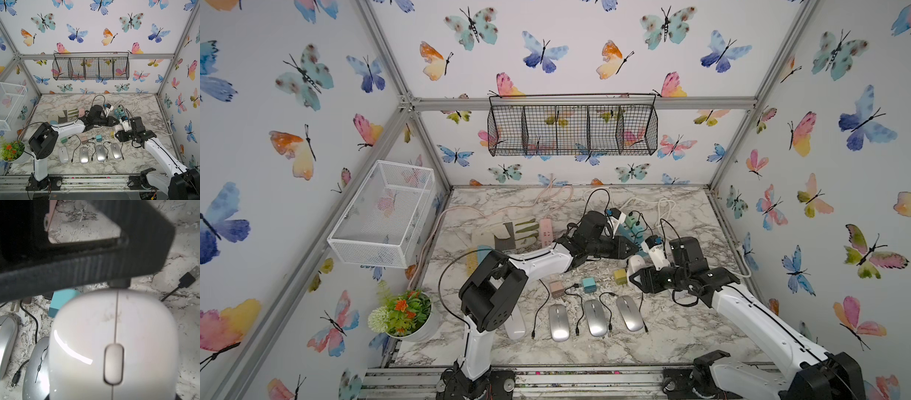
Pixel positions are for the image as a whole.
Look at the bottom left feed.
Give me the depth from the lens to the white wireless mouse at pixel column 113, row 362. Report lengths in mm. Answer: 59 millimetres
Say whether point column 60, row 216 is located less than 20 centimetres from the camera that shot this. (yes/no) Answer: No
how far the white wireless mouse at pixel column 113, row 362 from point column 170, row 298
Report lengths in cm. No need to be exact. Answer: 17 centimetres
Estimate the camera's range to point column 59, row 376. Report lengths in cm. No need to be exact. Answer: 6 centimetres
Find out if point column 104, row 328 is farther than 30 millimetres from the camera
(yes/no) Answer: Yes
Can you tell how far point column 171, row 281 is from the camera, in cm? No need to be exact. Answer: 20 centimetres
